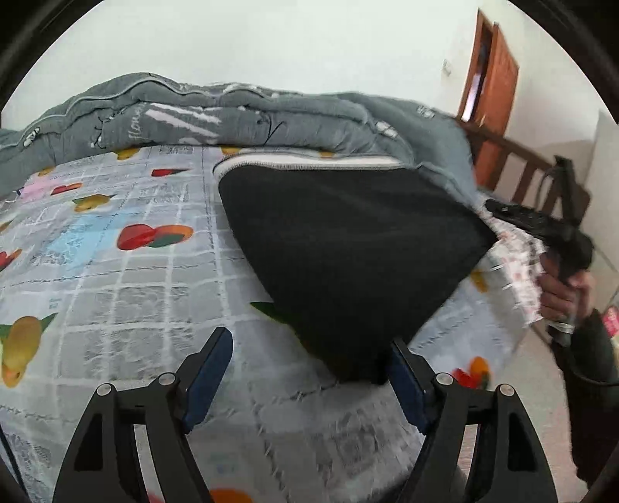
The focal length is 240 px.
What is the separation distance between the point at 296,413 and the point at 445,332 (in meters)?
0.154

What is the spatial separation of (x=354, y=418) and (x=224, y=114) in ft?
1.813

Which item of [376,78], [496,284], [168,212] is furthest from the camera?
[376,78]

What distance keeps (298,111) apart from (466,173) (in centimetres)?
52.8

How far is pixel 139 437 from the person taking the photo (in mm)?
77

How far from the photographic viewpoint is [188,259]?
18.2cm

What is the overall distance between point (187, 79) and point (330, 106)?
0.487m

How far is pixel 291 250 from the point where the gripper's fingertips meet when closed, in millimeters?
59

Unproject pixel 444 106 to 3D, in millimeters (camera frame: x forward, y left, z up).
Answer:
(1002, -833, 965)

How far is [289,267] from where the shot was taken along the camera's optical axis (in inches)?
6.24

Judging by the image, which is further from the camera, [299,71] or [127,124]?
[299,71]

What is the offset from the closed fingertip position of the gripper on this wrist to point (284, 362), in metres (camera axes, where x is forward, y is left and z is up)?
(0.004, 0.012, -0.021)

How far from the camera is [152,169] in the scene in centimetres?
35.6

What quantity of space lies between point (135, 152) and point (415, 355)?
0.580 m

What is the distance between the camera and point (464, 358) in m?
0.171

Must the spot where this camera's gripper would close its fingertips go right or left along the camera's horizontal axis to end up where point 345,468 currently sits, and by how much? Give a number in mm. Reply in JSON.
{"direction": "right", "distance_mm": 22}

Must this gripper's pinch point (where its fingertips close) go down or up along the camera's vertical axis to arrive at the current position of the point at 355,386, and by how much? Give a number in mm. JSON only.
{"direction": "down", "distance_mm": 39}

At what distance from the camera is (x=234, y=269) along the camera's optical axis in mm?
183

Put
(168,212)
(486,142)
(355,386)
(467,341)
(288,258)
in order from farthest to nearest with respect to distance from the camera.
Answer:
(486,142)
(168,212)
(467,341)
(288,258)
(355,386)

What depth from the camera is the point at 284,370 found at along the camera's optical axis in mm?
131

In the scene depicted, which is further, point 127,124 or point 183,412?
point 127,124

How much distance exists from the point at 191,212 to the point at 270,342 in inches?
7.38

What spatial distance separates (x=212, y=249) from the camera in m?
0.199

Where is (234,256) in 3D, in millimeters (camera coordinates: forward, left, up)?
(196, 60, 10)

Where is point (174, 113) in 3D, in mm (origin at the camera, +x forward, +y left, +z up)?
(368, 277, 327)

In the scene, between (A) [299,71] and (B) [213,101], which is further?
(A) [299,71]

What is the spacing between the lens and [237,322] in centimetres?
14.5
